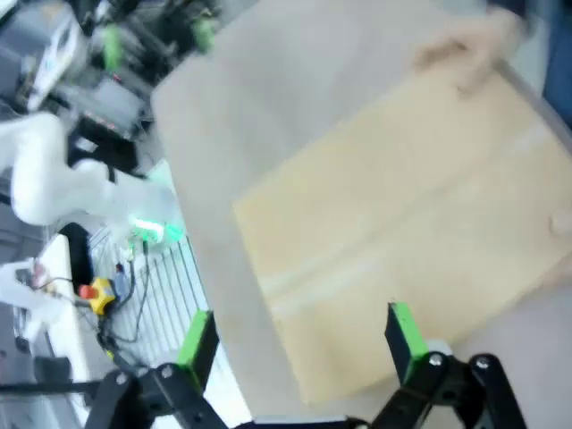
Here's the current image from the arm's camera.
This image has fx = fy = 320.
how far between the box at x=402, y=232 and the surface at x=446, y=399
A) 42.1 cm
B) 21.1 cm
B) 21.1 cm
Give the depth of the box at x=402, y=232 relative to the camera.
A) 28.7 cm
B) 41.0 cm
A) 28.7 cm
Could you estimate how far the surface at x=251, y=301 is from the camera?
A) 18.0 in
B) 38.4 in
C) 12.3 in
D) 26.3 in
A) 18.0 in
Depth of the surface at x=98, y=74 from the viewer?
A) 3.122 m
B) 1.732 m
B) 1.732 m
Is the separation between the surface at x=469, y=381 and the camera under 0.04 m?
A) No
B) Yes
A) No
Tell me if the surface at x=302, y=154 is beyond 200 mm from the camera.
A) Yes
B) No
A) Yes
